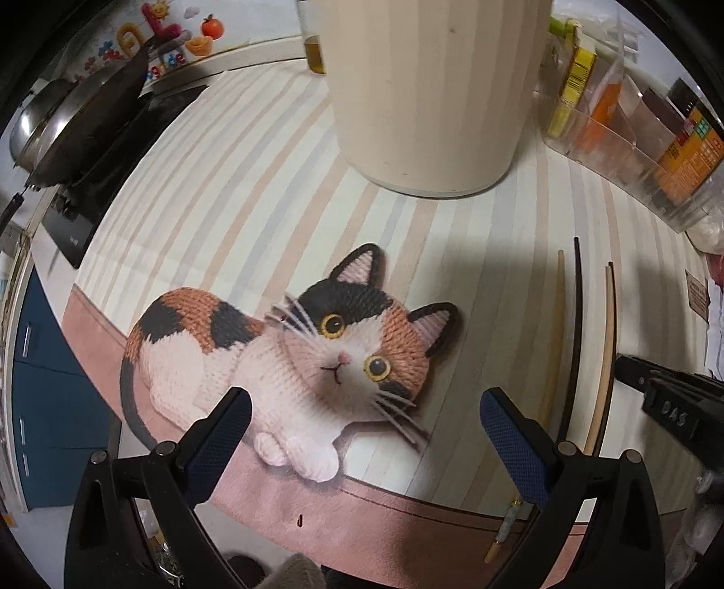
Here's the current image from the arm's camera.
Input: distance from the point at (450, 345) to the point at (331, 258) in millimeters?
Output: 100 millimeters
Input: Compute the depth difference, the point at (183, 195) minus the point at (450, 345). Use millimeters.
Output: 72 millimeters
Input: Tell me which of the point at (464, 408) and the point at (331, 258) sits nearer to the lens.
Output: the point at (464, 408)
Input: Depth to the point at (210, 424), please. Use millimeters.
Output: 75 millimeters
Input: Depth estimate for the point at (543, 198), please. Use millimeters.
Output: 189 millimeters
